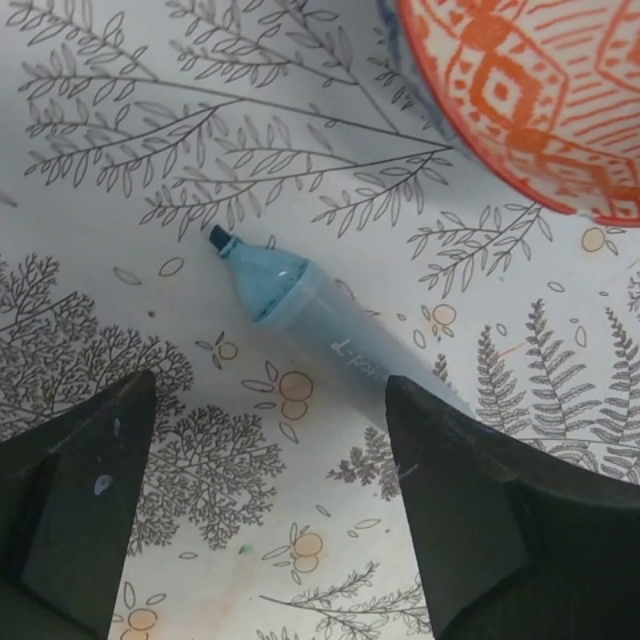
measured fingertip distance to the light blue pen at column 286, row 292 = 2.9 centimeters
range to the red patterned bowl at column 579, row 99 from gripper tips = 11.4 centimeters
